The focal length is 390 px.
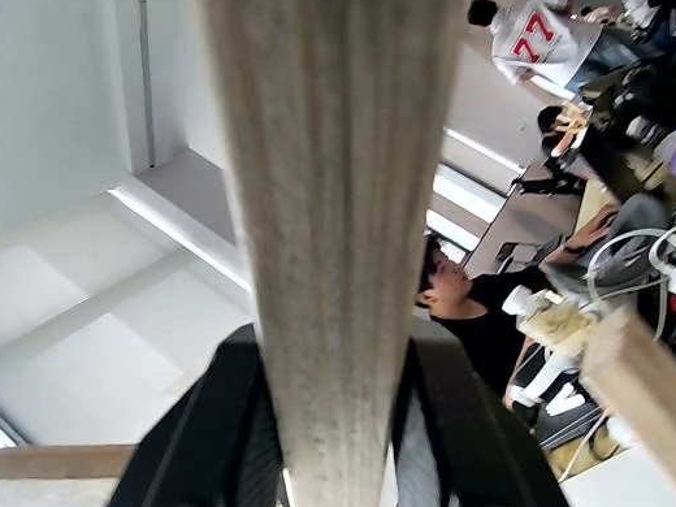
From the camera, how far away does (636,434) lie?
142 millimetres

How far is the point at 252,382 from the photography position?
6.5 centimetres

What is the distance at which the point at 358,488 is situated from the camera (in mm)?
83

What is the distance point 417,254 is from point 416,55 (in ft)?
0.083

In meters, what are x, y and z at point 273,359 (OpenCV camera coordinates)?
(-0.011, 0.018, 0.063)

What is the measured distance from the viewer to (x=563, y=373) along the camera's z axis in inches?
26.02

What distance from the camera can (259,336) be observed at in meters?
0.063

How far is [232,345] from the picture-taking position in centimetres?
7.4

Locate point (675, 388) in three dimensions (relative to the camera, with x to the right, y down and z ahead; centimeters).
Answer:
(12.5, 5.0, 14.1)

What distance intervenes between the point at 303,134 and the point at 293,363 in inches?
1.39

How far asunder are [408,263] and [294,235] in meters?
0.017

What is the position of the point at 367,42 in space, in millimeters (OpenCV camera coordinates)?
(3, -23, 45)

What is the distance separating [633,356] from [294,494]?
5.22 inches

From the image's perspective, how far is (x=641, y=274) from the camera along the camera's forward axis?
0.566 meters

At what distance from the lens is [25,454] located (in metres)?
0.150

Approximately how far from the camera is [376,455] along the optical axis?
7.6cm

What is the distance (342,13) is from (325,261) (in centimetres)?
2.9

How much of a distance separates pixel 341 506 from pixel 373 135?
0.083 meters
